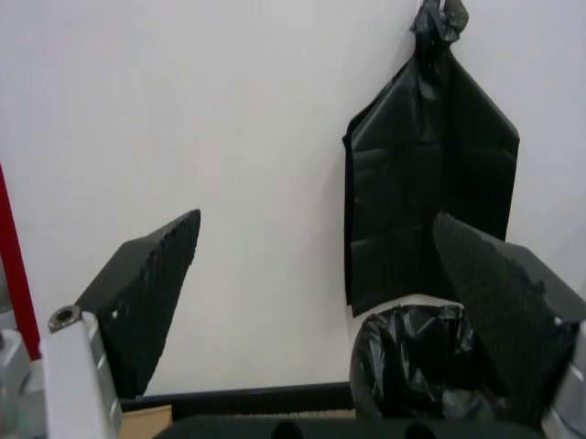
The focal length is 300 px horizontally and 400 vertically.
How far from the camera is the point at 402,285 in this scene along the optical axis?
600 millimetres

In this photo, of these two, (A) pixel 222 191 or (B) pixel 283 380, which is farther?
(B) pixel 283 380

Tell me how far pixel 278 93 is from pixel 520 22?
1.418ft

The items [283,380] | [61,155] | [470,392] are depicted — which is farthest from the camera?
[283,380]

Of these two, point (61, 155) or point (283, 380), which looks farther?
point (283, 380)

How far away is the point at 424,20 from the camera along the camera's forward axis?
482 millimetres

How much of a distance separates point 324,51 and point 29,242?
599 millimetres

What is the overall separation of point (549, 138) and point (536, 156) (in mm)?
33

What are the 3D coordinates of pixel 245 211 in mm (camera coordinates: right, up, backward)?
(-87, 13, -558)

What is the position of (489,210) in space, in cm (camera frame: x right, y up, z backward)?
(35.8, 1.4, -53.5)

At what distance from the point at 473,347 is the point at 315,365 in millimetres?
319

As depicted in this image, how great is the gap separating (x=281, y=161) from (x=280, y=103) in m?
0.076

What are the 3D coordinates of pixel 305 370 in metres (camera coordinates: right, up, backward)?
(0.029, -0.247, -0.650)

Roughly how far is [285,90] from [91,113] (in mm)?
335

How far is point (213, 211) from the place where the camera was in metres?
0.554

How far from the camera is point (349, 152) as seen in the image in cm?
51.8

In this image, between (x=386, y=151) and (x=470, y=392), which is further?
(x=386, y=151)

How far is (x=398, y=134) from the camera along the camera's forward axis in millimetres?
521

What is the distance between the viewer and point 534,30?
1.704 feet

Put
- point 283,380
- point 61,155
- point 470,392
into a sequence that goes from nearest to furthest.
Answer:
point 470,392
point 61,155
point 283,380

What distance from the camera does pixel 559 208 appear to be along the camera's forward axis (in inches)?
23.55

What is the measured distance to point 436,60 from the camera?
1.645 feet

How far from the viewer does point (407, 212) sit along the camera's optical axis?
0.566 meters
